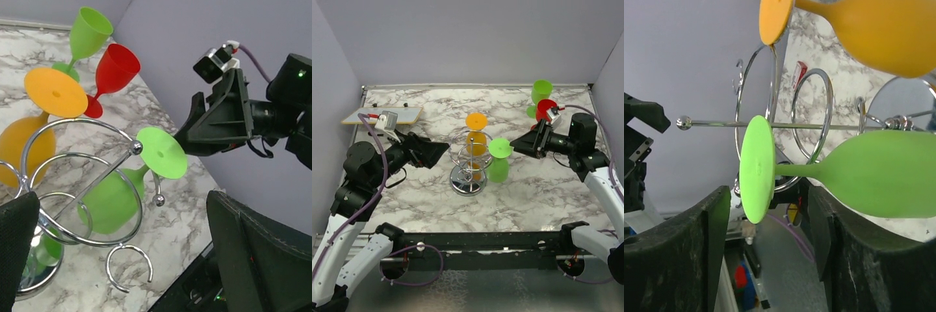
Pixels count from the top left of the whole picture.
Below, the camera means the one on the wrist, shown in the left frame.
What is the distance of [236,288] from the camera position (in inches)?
4.32

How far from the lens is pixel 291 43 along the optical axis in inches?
28.54

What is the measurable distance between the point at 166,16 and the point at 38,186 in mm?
666

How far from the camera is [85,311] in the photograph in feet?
1.45

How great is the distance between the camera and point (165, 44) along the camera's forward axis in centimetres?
91.7

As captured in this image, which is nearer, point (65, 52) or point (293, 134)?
point (293, 134)

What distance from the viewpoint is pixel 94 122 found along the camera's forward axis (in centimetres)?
33.1

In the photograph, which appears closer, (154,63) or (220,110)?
(220,110)

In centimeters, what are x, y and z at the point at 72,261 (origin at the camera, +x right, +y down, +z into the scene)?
(-14.2, 17.9, 47.3)

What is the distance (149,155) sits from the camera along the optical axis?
333 millimetres

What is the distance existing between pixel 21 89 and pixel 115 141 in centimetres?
23.9

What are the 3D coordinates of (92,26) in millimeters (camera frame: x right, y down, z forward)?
(-144, -294, 643)

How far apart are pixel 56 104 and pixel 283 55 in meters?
0.64

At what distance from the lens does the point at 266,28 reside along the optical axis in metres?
0.75

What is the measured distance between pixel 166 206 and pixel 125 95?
348 millimetres

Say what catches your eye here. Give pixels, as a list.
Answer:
- rack (94, 182)

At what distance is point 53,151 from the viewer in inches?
15.48

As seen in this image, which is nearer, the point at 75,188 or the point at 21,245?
the point at 21,245
